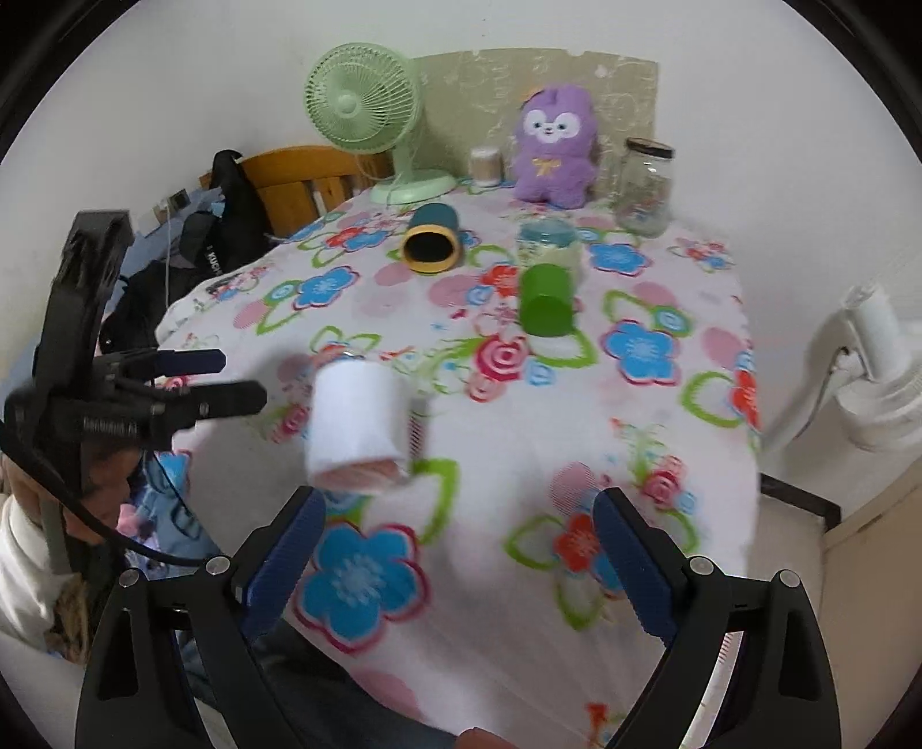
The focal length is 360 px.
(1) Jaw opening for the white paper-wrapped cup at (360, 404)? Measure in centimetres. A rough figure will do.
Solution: 6
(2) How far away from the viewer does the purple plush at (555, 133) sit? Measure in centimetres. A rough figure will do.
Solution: 43
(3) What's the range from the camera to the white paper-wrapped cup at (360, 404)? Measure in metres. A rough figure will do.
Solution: 0.20
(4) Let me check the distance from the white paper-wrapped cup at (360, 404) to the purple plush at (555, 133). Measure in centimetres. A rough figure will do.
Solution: 52
